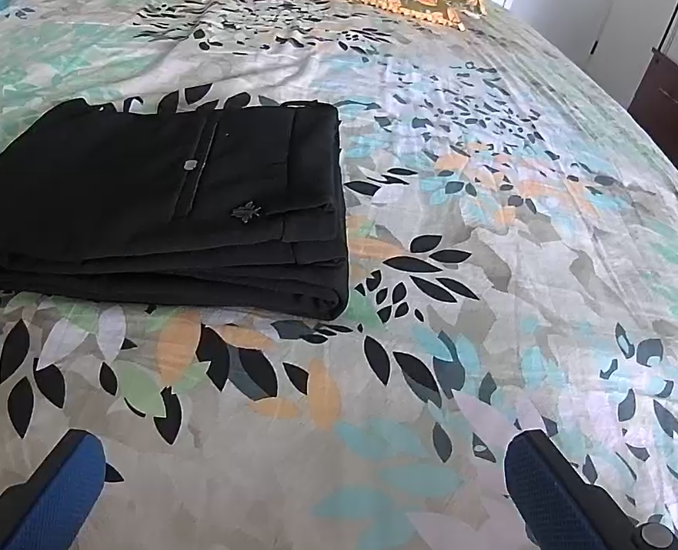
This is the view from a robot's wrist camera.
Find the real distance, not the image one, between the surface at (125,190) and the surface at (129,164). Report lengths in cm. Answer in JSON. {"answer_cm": 3.8}
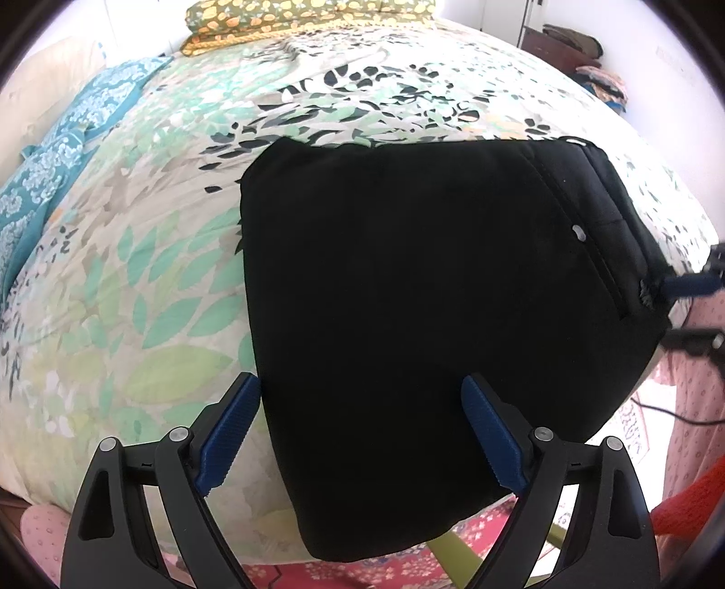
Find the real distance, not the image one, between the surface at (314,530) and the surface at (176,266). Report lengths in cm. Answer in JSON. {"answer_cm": 20.3}
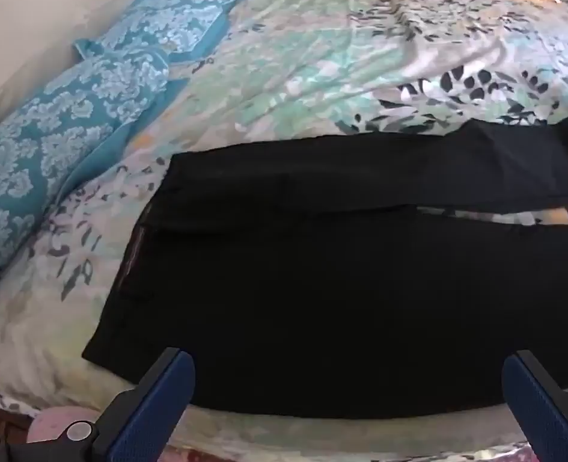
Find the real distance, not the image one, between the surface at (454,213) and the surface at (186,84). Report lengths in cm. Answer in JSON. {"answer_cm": 64.2}
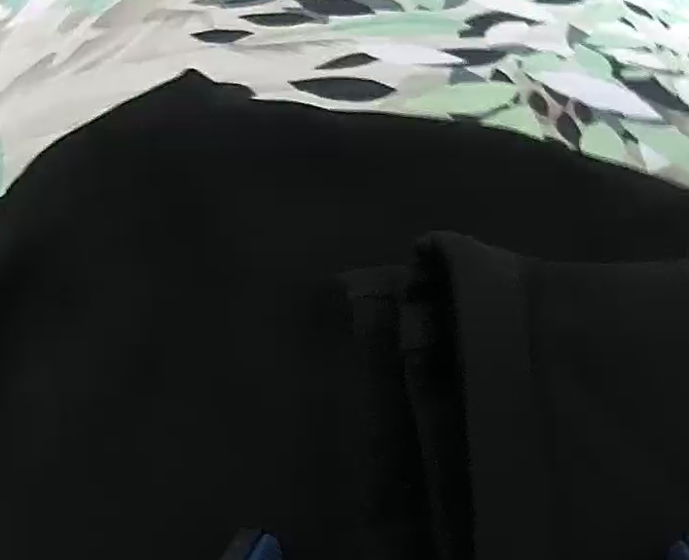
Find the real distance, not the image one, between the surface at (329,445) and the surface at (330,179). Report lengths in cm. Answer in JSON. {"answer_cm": 7.0}
